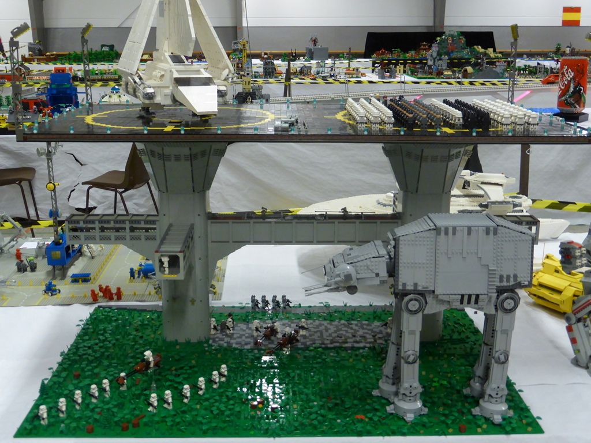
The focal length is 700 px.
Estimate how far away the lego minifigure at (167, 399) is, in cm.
160.1
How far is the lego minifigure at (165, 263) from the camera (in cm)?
164.0
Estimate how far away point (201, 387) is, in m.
1.65
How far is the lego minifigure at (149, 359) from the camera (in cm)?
164.3
